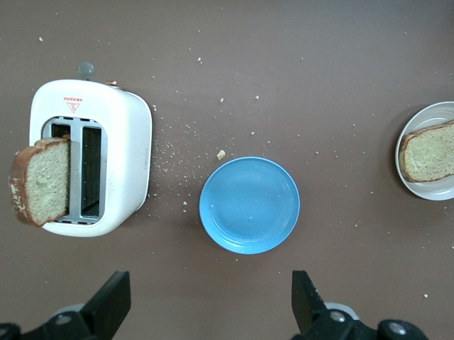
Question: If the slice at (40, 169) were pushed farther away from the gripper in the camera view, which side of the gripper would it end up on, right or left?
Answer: left

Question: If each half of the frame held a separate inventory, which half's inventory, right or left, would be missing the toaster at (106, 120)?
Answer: right

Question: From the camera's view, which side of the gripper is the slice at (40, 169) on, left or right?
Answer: left

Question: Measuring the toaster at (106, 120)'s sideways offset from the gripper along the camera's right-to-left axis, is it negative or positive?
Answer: positive

